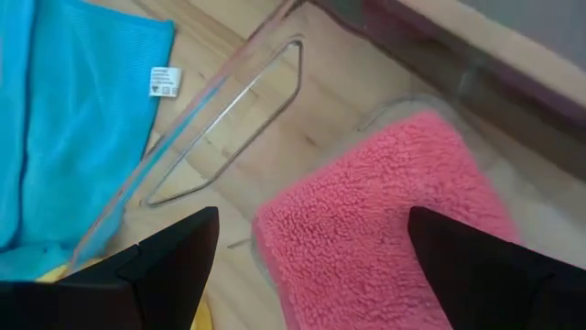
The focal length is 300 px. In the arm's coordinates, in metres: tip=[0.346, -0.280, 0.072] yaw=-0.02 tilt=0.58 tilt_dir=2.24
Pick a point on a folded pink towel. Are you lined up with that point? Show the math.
Folded pink towel: at (385, 230)
Going straight down, the gripper lands at: (333, 212)
Offset right in the picture ~ 0.020 m
Offset up in the picture ~ -0.007 m
Picture right, in the arm's axes = (cos(yaw), sin(yaw)) = (cos(-0.02), sin(-0.02)) = (1.000, -0.020)
Picture up, in the arm's axes = (-sin(yaw), cos(yaw)) = (0.020, 1.000)
Move = offset right * picture right + offset up * picture up = 0.020 * (1.000, -0.020) + (-0.007) * (0.020, 1.000) = (0.020, -0.007) m
Target = tip + move = (0.346, -0.280) + (0.020, -0.007) = (0.366, -0.287) m
Distance to move = sqrt(0.020**2 + (-0.007)**2) = 0.021 m
Lined up (within 0.02 m)? 0.021 >= 0.02, so no
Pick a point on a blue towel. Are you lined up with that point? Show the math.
Blue towel: at (64, 120)
Going straight down, the gripper lands at: (333, 212)
Offset right in the picture ~ -0.238 m
Offset up in the picture ~ 0.067 m
Picture right, in the arm's axes = (cos(yaw), sin(yaw)) = (cos(-0.02), sin(-0.02)) = (1.000, -0.020)
Picture up, in the arm's axes = (-sin(yaw), cos(yaw)) = (0.020, 1.000)
Move = offset right * picture right + offset up * picture up = -0.238 * (1.000, -0.020) + 0.067 * (0.020, 1.000) = (-0.237, 0.072) m
Target = tip + move = (0.346, -0.280) + (-0.237, 0.072) = (0.109, -0.208) m
Distance to move = sqrt((-0.237)**2 + 0.072**2) = 0.248 m
Lined up (within 0.02 m)? 0.248 >= 0.02, so no
